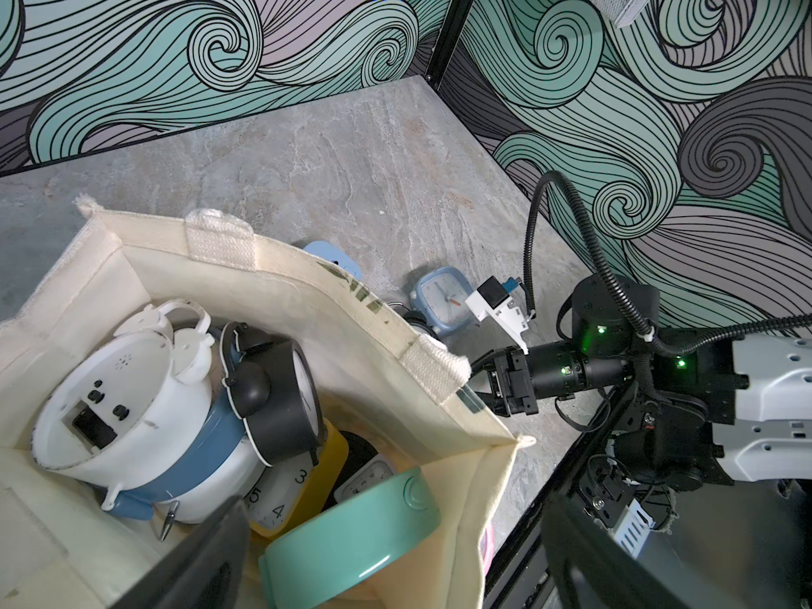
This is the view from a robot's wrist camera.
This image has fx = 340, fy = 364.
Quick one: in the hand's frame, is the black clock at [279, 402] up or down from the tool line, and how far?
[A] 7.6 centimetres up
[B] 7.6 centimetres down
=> B
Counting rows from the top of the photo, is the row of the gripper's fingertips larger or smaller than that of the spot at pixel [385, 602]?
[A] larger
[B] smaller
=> B
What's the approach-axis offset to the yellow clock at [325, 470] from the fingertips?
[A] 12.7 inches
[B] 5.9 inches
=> B
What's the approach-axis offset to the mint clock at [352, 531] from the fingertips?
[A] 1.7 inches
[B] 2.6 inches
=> B
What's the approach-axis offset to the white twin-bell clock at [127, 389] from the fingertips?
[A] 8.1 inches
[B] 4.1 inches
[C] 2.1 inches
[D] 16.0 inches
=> B
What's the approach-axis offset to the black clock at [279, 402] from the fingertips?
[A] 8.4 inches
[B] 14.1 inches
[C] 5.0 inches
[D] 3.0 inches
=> C
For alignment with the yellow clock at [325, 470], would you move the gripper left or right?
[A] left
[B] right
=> A
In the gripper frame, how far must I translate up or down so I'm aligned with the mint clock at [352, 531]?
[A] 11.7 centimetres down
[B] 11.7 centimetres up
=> A
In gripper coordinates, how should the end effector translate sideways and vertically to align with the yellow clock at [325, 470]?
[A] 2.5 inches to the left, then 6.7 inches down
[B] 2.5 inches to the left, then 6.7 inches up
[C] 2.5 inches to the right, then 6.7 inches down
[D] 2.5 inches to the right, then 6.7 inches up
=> A
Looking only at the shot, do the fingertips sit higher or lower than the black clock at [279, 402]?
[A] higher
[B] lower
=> B
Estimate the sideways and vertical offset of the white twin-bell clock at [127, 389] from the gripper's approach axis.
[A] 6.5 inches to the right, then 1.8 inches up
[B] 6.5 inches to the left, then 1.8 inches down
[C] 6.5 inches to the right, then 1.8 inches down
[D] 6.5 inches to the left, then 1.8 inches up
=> B
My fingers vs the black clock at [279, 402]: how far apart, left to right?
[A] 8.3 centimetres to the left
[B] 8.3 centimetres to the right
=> A
